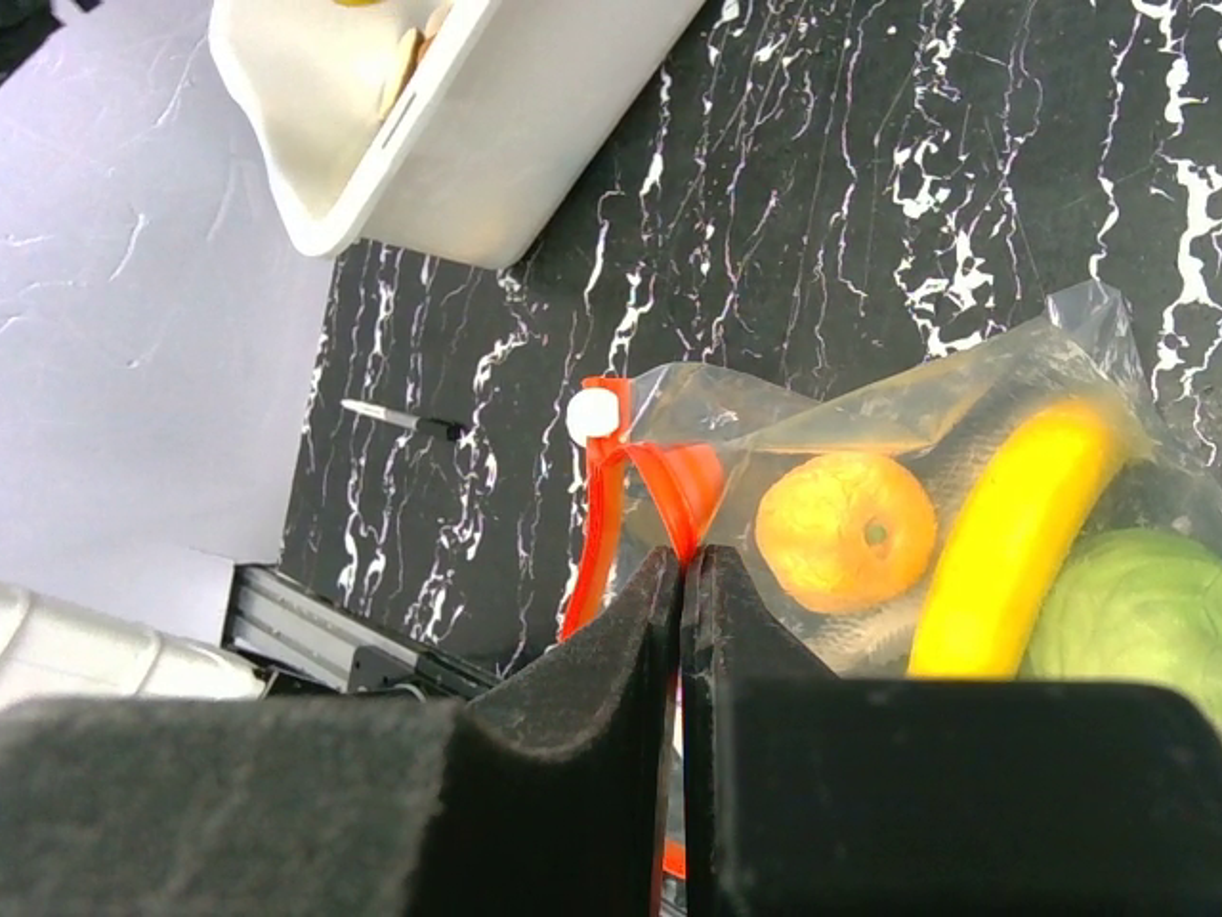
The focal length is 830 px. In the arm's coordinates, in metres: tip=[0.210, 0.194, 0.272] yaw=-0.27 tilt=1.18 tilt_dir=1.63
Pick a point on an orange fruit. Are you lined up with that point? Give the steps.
Orange fruit: pixel (846, 524)
Where the gripper would land if lowered vertically: (979, 587)
Error right in the image: about -0.038 m
Error up in the image: about 0.022 m
Image right, in the arm's axes = (cos(yaw), sin(yaw)) = (cos(-0.27), sin(-0.27)) = (0.964, -0.267)
Image up, in the arm's axes = (-sin(yaw), cos(yaw)) = (0.267, 0.964)
Move = error right * image right + error up * image up = -0.038 * (0.964, -0.267) + 0.022 * (0.267, 0.964) = (-0.031, 0.031) m
Goal = tip + move = (0.210, 0.194) + (-0.031, 0.031) = (0.179, 0.225) m
Distance to move = sqrt((-0.031)^2 + 0.031^2) = 0.044 m
Lined up (within 0.02 m)? 0.044 >= 0.02, so no
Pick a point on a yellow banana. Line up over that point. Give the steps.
Yellow banana: pixel (1066, 449)
Where the gripper would land if lowered vertically: (979, 587)
Error right in the image: about 0.025 m
Error up in the image: about 0.045 m
Image right, in the arm's axes = (cos(yaw), sin(yaw)) = (cos(-0.27), sin(-0.27)) = (0.964, -0.267)
Image up, in the arm's axes = (-sin(yaw), cos(yaw)) = (0.267, 0.964)
Move = error right * image right + error up * image up = 0.025 * (0.964, -0.267) + 0.045 * (0.267, 0.964) = (0.036, 0.037) m
Goal = tip + move = (0.210, 0.194) + (0.036, 0.037) = (0.246, 0.231) m
Distance to move = sqrt(0.036^2 + 0.037^2) = 0.052 m
Already lined up (within 0.02 m)? 0.052 >= 0.02, so no
